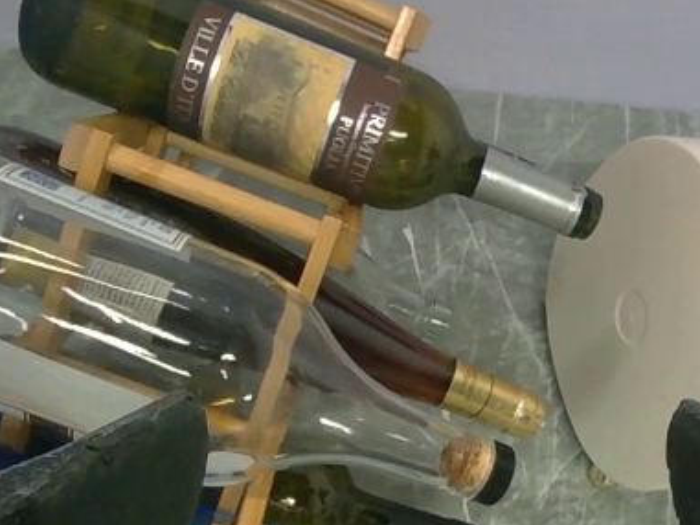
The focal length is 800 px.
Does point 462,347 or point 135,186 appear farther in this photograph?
point 462,347

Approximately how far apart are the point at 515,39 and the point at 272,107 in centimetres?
42.3

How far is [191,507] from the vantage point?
0.476ft

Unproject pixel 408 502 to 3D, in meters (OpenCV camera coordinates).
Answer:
(0.042, 0.169, 0.551)

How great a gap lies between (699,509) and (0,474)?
101 mm

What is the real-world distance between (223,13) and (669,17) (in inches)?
20.11

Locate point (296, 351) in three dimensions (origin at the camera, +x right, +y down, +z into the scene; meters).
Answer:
(-0.020, 0.037, 0.328)

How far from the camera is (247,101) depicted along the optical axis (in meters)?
0.381

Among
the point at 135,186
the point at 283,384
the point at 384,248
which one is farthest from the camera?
the point at 384,248

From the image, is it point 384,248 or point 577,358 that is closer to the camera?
point 577,358

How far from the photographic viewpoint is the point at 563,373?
613 mm

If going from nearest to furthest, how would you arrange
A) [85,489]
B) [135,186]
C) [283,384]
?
[85,489] < [283,384] < [135,186]

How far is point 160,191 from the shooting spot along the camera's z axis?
1.271ft

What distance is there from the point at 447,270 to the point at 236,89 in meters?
0.320

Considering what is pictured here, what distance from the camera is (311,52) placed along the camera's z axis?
1.257 ft

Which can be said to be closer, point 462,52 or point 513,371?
point 513,371

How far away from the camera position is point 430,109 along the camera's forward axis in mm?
395

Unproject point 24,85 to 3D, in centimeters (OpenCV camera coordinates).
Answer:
(-24.4, -13.4, 65.6)

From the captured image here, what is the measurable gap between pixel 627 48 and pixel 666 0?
0.061 metres

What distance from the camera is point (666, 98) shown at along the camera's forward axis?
2.718ft

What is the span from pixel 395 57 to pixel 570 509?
354mm

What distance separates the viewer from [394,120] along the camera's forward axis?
0.385 metres

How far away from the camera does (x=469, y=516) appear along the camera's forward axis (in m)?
0.555
